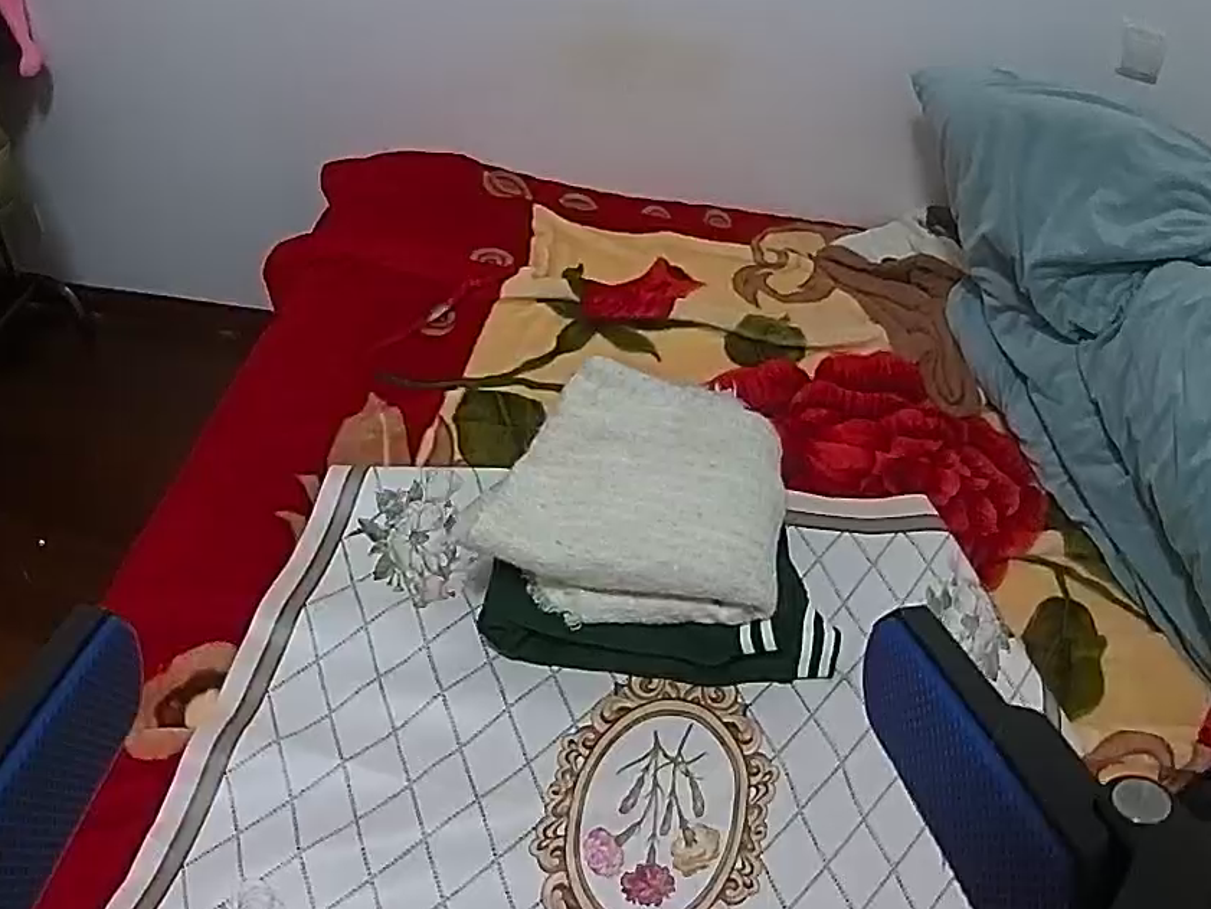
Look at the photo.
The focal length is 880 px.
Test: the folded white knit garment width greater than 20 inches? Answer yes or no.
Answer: No.
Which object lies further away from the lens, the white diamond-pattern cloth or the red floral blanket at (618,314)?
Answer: The red floral blanket.
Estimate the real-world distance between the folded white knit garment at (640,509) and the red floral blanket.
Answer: Around 18.1 inches.
